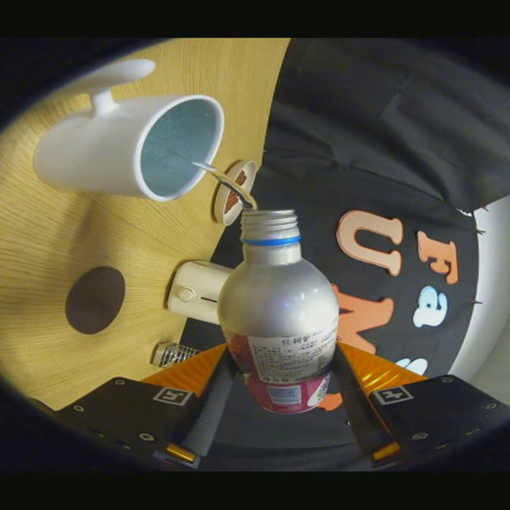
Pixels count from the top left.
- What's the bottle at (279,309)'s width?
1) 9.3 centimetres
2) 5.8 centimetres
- 2)
